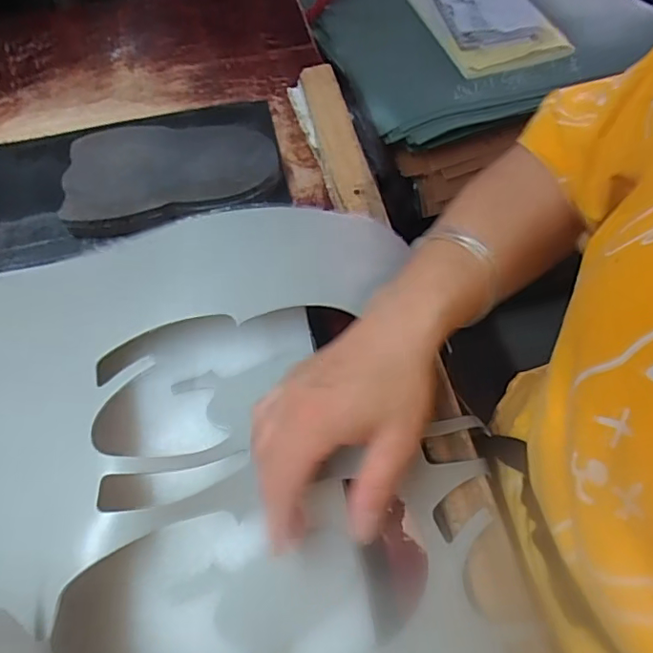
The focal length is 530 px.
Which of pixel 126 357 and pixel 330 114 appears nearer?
pixel 126 357

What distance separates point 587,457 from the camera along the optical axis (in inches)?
9.88

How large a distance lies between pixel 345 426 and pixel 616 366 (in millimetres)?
127

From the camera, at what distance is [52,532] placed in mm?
381

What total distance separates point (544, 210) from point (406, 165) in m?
0.64

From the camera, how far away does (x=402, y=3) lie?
105.4 cm

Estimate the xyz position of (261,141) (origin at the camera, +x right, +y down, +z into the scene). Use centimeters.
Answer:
(-6.0, -17.0, 49.2)

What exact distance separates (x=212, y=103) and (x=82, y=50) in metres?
0.20

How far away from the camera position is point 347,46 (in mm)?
995

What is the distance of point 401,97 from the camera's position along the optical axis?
1.02 m

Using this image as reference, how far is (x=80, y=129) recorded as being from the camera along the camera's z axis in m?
0.55

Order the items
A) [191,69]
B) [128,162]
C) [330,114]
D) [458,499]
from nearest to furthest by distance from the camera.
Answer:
[458,499] < [128,162] < [330,114] < [191,69]

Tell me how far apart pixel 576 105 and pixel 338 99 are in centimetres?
27.3

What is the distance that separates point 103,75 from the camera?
600mm

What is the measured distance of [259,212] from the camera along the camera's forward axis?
1.232ft

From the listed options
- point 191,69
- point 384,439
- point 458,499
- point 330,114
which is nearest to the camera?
point 384,439

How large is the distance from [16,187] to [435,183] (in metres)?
0.67

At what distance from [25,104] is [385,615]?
0.60m

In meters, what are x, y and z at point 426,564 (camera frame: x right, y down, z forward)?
(0.055, 0.132, 0.297)

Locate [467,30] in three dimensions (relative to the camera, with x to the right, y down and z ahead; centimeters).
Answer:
(26.2, -55.1, 99.3)

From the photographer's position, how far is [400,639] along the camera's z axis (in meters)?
0.28

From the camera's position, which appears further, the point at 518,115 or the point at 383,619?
the point at 518,115
